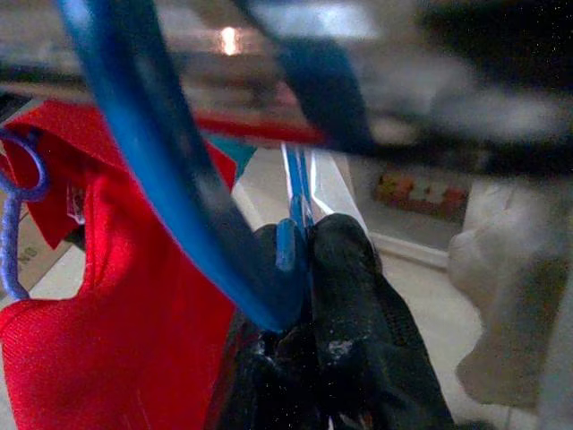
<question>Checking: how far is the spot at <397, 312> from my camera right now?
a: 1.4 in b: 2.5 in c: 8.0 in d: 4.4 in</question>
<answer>b</answer>
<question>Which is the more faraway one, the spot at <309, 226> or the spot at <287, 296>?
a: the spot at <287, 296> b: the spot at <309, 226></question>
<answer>b</answer>
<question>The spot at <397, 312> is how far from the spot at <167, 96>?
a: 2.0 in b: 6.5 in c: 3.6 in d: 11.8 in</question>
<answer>a</answer>
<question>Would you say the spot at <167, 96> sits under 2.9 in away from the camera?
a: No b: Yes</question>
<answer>b</answer>
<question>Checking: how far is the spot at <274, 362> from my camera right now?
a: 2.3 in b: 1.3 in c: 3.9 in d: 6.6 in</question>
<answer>a</answer>
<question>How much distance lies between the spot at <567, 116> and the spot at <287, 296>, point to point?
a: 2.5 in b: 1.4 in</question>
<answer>a</answer>
